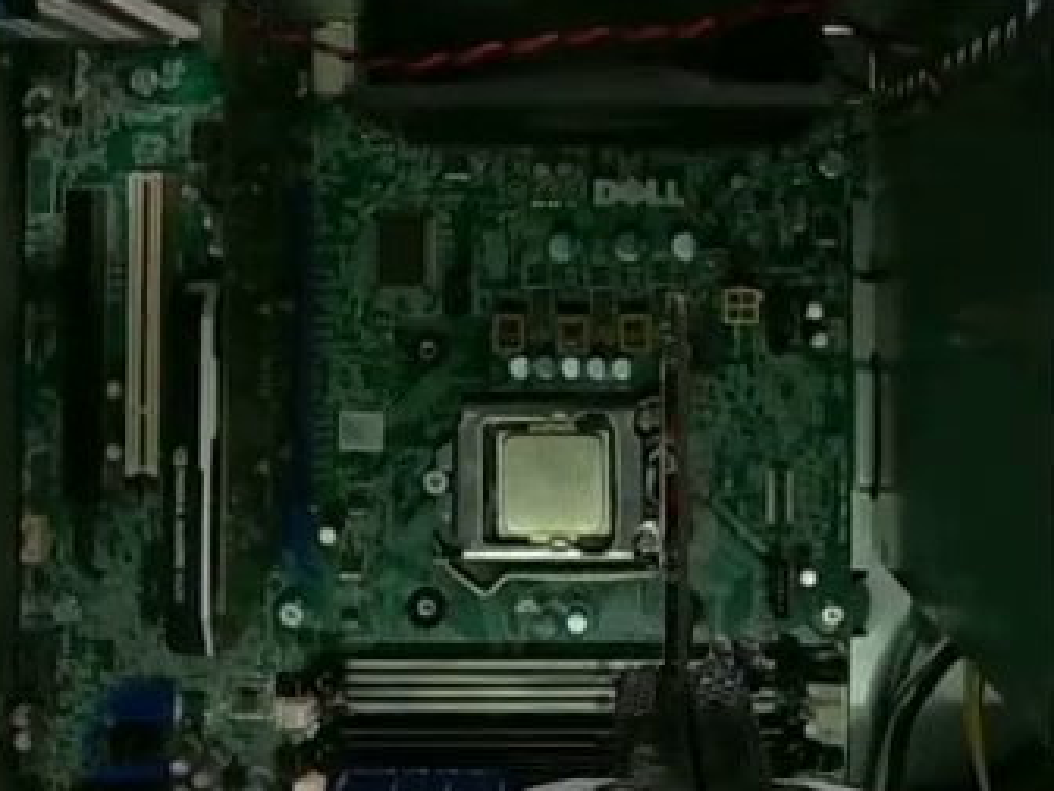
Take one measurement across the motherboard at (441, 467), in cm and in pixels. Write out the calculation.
Actual span: about 24.4 cm
Opposite edges: (22, 455), (852, 480)
Apparent span = sqrt((852 - 22)^2 + (480 - 455)^2) = 830 px
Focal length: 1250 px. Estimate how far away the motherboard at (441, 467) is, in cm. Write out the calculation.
Distance = focal length * actual span / apparent span = 1250 * 24.4 / 830 = 36.7 cm
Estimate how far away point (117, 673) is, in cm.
36.0
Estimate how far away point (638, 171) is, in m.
0.368
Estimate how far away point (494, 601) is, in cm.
36.4
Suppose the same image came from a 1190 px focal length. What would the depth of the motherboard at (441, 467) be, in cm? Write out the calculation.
Distance = focal length * actual span / apparent span = 1190 * 24.4 / 830 = 35.0 cm
